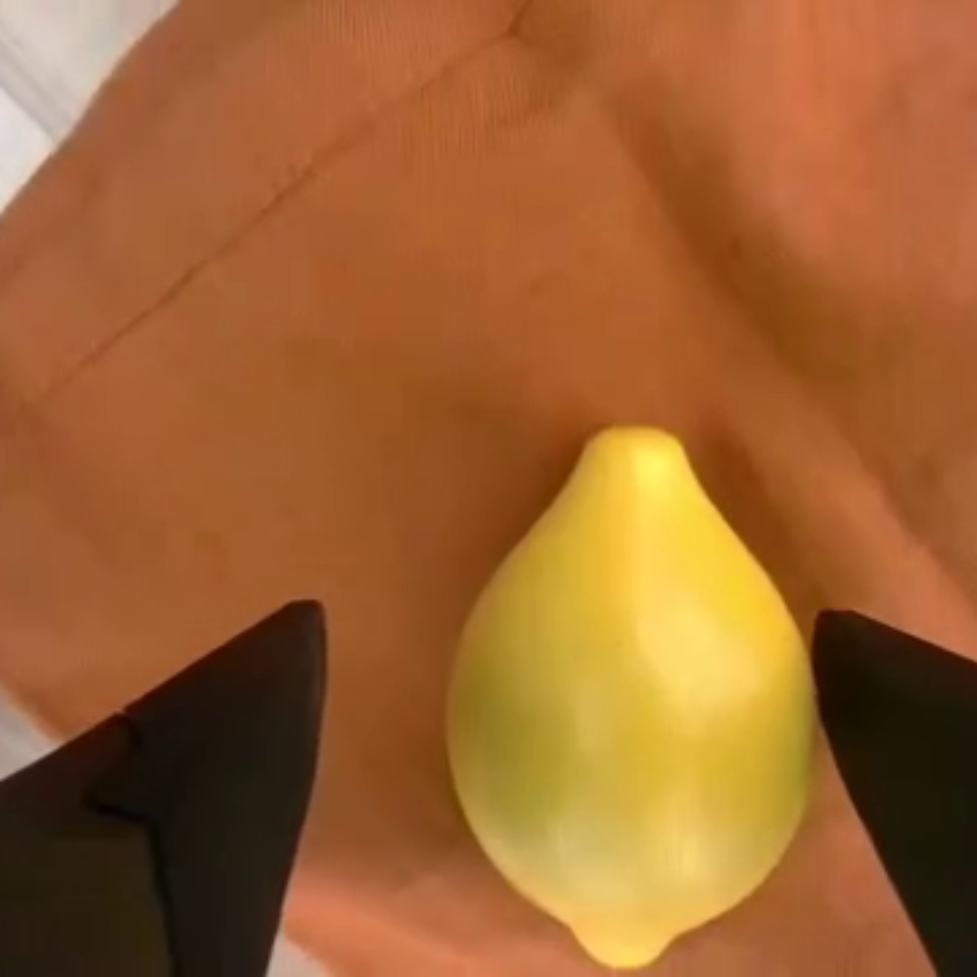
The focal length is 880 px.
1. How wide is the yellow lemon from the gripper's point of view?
48 mm
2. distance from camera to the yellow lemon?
99 mm
